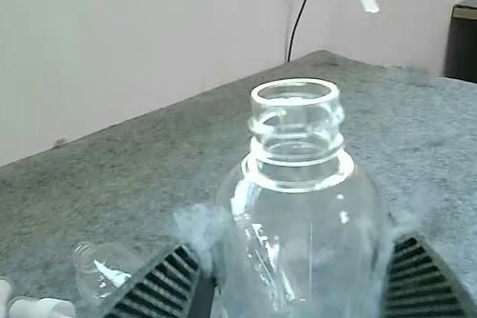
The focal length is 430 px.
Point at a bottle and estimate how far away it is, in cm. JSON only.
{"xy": [106, 265], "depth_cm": 31.6}
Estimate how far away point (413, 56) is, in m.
1.010
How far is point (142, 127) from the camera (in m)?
0.520
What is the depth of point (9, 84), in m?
0.431
